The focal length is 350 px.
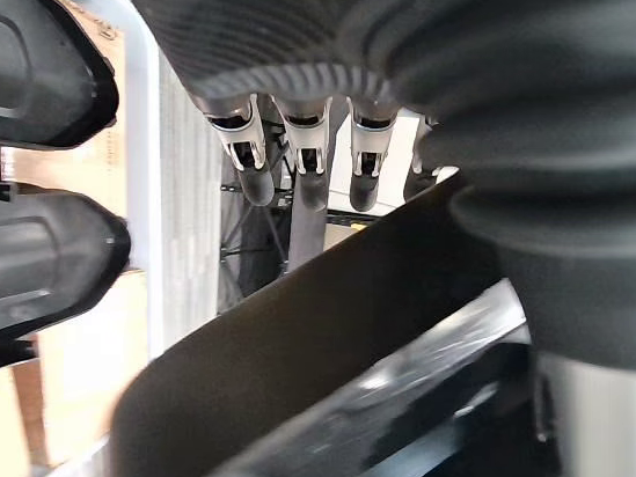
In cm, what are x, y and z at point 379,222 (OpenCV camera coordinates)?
(1.8, -0.5, 10.2)

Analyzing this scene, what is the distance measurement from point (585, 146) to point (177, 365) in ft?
0.395

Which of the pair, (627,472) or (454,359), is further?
(454,359)

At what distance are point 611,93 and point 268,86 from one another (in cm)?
7.2

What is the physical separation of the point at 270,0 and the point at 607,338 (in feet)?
0.266

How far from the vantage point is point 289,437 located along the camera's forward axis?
3.30 inches

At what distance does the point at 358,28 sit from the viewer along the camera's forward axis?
64 mm

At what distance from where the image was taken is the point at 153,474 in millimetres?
89

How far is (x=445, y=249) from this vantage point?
99mm

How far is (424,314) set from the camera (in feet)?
0.301

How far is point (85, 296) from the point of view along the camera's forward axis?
402 mm

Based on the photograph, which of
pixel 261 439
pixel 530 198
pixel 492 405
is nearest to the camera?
pixel 530 198

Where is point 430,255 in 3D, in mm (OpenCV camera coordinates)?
(33, 5, 100)

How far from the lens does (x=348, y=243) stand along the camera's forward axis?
0.423 feet

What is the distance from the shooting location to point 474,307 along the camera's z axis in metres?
0.089

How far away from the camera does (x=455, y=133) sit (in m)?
0.062

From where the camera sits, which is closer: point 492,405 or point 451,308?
point 451,308

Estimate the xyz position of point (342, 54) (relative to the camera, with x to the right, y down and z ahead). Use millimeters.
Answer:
(5, -37, 73)

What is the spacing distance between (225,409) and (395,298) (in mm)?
56

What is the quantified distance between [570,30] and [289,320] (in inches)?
3.84

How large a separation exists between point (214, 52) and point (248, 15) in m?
0.016

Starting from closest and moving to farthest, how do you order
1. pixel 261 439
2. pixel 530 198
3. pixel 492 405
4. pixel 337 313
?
1. pixel 530 198
2. pixel 261 439
3. pixel 337 313
4. pixel 492 405

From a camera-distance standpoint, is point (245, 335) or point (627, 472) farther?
point (245, 335)
